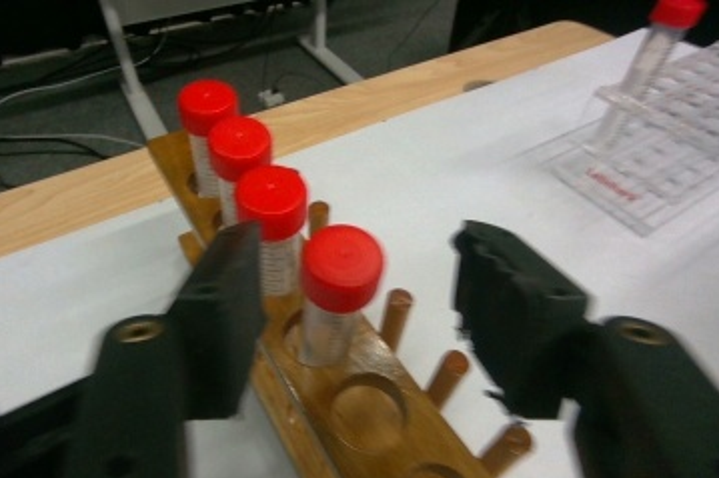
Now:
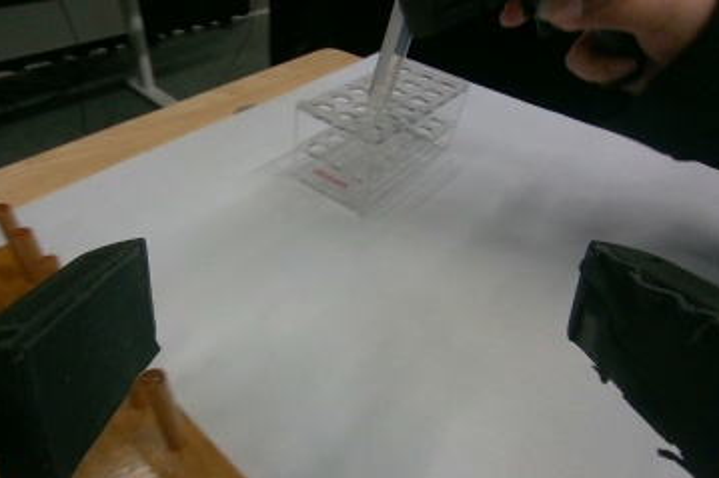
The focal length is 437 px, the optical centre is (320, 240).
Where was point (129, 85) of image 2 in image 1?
[300, 43]
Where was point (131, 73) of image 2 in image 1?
[304, 31]
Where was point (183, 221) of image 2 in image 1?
[429, 207]
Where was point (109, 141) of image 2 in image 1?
[334, 103]
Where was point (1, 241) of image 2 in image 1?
hidden
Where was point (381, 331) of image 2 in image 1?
hidden
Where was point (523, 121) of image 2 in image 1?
out of view
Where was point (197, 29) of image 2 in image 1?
out of view
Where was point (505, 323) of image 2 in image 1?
out of view
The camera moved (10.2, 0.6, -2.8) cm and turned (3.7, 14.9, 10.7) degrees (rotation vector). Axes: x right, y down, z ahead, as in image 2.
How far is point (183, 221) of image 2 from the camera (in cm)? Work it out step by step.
In image 1: (429, 207)
Lens distortion: small
With the camera's turn undone = (429, 207) rotated by (-3.7, -14.9, -10.7) degrees = (308, 227)
Parallax in x = 308 - 183 = 125 px
Pixels from centre = 308 - 320 = -12 px
Depth = (focal length × move right - pixels from centre × move ahead) / parallax = (437 × 10.2 - (-12) × (-2.8)) / 125 = (4457.4 - 33.6) / 125 = 4423.8 / 125 = 35.4 cm
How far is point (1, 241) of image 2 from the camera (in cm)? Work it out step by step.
In image 1: hidden, so can't triangulate
Depth ≈ 31.7 cm
